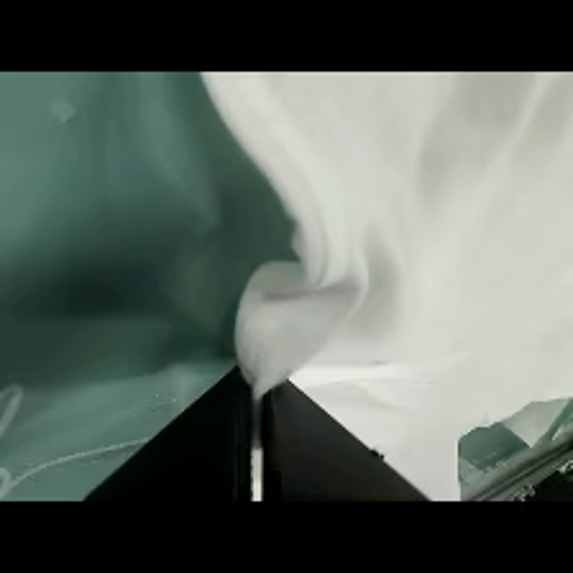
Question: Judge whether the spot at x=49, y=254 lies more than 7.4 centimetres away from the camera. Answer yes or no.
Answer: yes

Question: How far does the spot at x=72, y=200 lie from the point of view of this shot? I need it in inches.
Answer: ~4.5 inches

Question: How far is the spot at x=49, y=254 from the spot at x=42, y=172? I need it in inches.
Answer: ~0.7 inches

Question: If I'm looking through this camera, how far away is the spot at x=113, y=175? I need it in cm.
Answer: ~11.7 centimetres

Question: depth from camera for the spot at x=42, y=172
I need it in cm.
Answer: ~10.8 centimetres

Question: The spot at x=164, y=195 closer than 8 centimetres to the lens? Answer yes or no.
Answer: no

